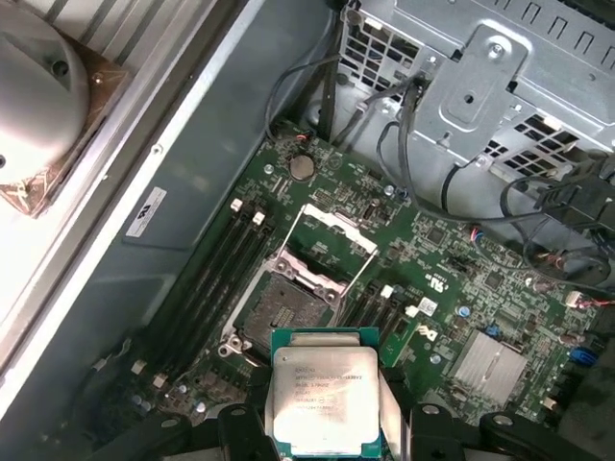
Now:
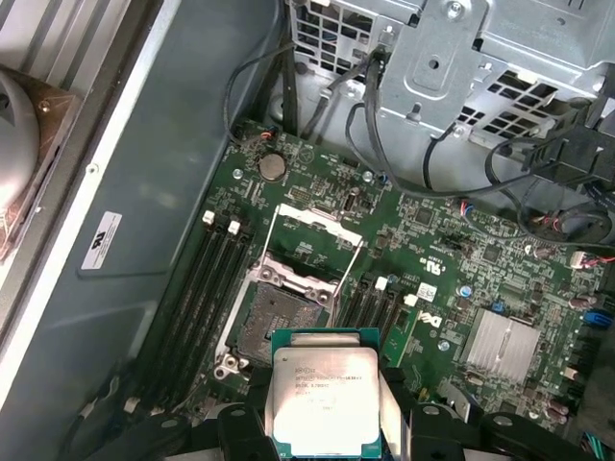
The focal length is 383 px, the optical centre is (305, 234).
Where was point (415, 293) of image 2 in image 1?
[417, 305]
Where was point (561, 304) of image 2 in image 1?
[551, 338]
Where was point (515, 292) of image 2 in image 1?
[510, 320]
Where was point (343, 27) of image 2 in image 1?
[390, 50]
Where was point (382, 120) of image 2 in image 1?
[413, 142]
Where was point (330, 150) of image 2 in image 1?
[357, 160]
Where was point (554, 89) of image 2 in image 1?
[576, 138]
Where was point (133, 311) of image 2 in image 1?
[153, 281]
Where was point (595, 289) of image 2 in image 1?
[585, 329]
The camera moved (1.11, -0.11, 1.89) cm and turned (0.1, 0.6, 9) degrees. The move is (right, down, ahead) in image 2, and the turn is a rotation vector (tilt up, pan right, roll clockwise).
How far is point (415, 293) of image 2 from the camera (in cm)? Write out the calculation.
Same point in image 1: (417, 305)
Lens distortion: small
Without the rotation = (417, 305) rotated by (-0.1, -0.6, -9) degrees = (422, 287)
Shift in x = 422 − 415 = 7 px, too small to triangulate
Depth ≈ 28.9 cm
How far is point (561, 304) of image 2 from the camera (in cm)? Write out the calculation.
Same point in image 1: (551, 338)
Lens distortion: small
Without the rotation = (551, 338) rotated by (-0.1, -0.6, -9) degrees = (559, 299)
Shift in y = 299 − 304 = -5 px, too small to triangulate
Depth ≈ 28.6 cm
